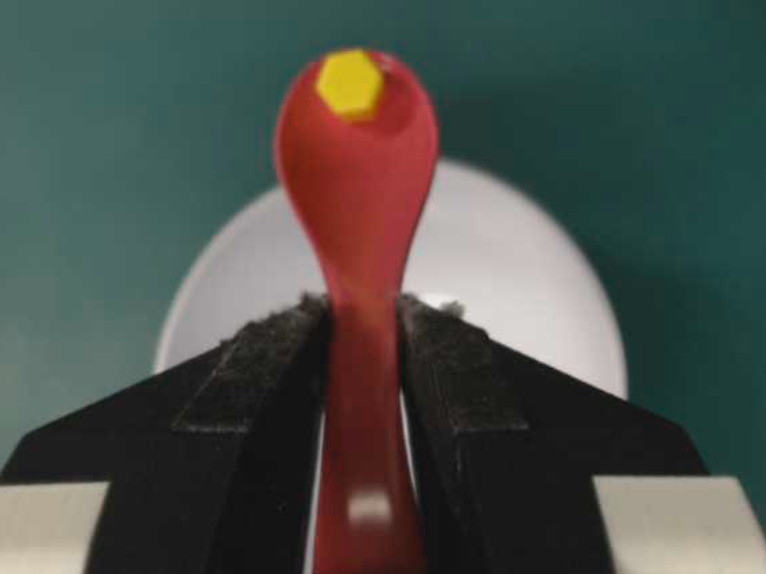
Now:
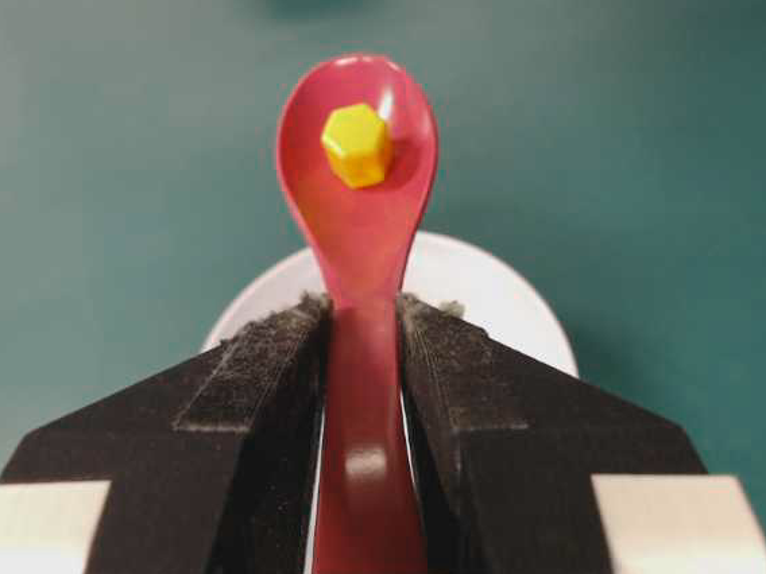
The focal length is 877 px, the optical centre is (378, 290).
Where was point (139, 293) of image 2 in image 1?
[103, 200]
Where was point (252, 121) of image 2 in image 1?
out of view
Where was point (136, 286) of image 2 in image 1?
[100, 192]
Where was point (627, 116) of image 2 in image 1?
out of view
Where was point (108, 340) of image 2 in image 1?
[69, 259]
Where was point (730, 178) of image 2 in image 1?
out of view
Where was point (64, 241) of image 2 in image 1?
[11, 132]
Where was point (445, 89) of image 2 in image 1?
out of view
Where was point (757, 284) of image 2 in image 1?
out of view
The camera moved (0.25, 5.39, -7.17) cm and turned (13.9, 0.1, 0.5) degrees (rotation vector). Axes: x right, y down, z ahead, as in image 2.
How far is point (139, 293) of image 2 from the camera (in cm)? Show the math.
In image 1: (103, 200)
Lens distortion: small
Corrected for the turn = (103, 200) rotated by (-13.9, -0.1, -0.5) degrees = (100, 416)
Disparity in y = 416 − 293 = 123 px
Pixels from centre = 416 − 290 = 126 px
Depth = (focal length × move down − pixels from centre × move ahead) / disparity = (877 × 5.39 − 126 × (-7.17)) / 123 = (4727.03 − (-903.42)) / 123 = 5630.45 / 123 = 45.8 cm
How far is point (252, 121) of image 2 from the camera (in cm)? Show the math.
In image 1: out of view, so can't triangulate
Depth ≈ 50.6 cm
